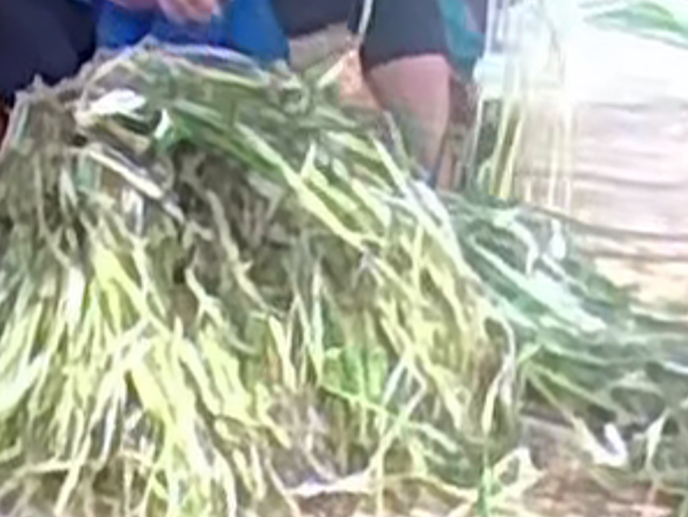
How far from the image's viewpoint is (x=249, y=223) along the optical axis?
1.798 meters

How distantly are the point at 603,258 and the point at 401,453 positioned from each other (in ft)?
2.065

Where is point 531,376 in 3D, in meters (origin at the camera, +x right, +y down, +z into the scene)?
(0.186, 0.118, 1.854)

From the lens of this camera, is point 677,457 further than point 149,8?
No

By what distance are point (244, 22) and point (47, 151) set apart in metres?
0.592

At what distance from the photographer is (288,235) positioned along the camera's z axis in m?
1.790

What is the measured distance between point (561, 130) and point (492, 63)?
15.15 inches

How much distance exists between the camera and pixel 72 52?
214.3 cm

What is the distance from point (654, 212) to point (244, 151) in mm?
655

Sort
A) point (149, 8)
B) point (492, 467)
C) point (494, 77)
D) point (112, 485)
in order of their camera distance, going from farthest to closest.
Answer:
point (494, 77) > point (149, 8) > point (492, 467) > point (112, 485)

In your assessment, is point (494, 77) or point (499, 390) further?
point (494, 77)

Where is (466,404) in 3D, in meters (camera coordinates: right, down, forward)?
(0.114, 0.137, 1.741)

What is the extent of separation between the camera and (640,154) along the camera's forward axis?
7.706 ft

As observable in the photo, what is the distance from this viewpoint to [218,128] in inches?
72.81

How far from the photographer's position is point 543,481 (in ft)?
5.763

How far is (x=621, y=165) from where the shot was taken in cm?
230.8

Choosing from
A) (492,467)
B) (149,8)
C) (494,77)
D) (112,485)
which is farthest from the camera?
(494,77)

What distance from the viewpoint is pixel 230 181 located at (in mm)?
1827

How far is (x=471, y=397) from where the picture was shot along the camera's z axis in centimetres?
174.8

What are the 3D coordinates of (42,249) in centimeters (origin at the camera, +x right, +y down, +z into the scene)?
(-29.2, -0.8, 174.5)

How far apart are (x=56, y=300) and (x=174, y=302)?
0.364 ft

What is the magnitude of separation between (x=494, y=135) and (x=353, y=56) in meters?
0.206
